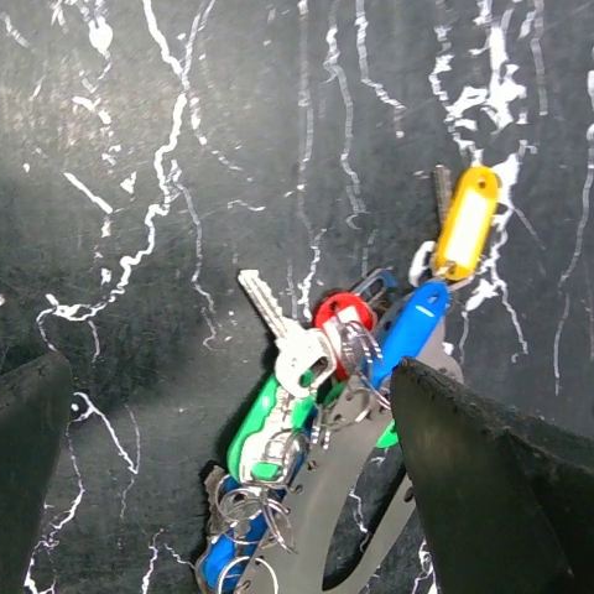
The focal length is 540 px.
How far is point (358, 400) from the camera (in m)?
0.207
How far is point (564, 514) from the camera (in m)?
0.070
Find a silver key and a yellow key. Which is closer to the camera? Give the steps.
Silver key: at (303, 368), depth ≈ 19.7 cm
Yellow key: at (475, 201), depth ≈ 22.1 cm
Compare the depths: 19.7 < 22.1
Closer to the camera: silver key
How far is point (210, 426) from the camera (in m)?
0.194
